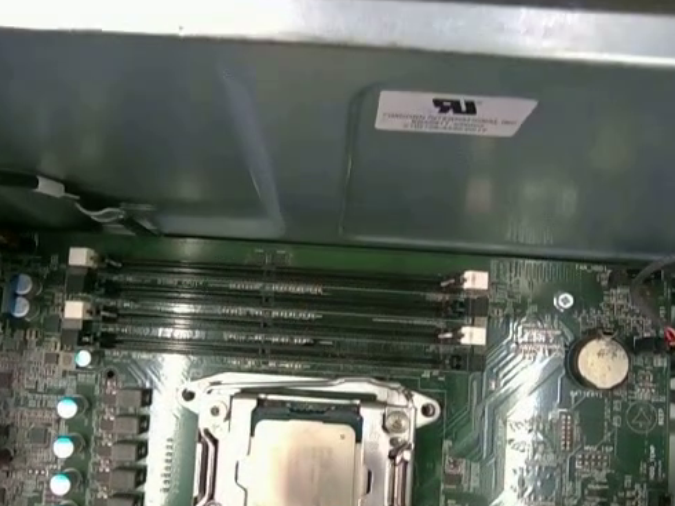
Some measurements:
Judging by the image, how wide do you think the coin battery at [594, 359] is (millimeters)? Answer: 24 mm
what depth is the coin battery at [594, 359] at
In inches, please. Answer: 8.2 in
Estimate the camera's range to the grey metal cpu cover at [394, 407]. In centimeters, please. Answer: 20.9 cm
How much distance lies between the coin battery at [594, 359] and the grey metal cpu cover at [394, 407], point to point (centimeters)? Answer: 7.9 cm
